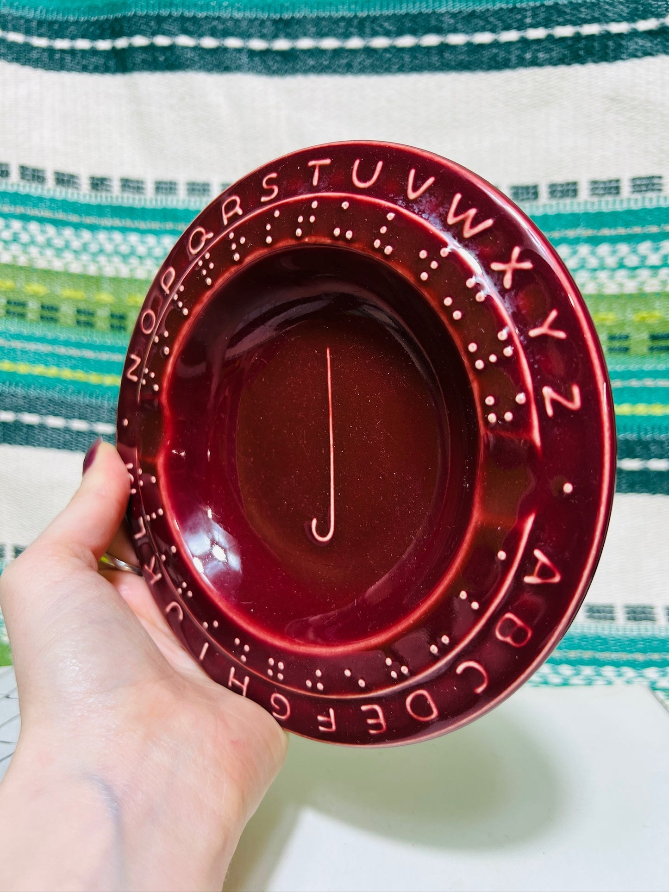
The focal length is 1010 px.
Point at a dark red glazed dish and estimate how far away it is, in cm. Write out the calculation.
Position in the image: (367, 441)
Edges: (345, 143), (385, 740)
Apparent span = sqrt((385 - 345)**2 + (740 - 143)**2) = 598 px
Physical span ~ 18.5 cm
Distance = focal length * physical span / apparent span = 1010 * 18.5 / 598 = 31.2 cm
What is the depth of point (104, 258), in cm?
45.5
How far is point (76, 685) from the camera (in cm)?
31.7
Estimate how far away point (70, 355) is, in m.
0.46
